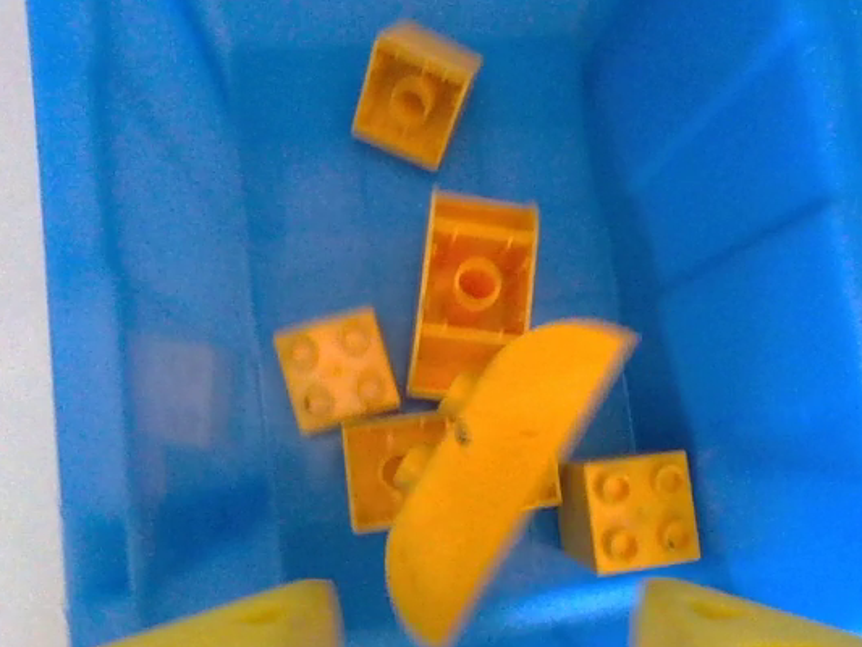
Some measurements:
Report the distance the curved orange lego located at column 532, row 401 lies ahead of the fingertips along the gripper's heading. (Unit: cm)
3.5 centimetres.
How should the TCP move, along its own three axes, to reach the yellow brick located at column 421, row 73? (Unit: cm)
Left 2.0 centimetres, up 7.1 centimetres and forward 15.4 centimetres.
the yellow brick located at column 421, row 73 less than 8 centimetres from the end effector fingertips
No.
